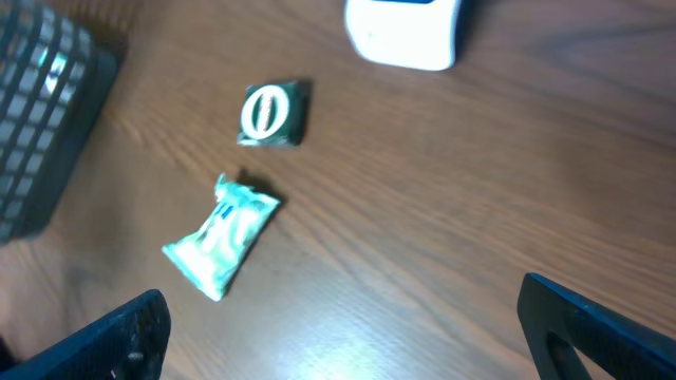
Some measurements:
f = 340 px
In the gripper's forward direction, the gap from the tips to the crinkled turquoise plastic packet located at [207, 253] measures 208 mm.
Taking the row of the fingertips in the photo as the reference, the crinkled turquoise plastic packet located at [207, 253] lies above it.
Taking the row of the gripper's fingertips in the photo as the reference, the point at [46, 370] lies below it.
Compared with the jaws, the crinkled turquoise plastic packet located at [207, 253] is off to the left.
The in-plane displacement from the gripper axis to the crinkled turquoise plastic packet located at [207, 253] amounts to 127 mm left and 128 mm down.
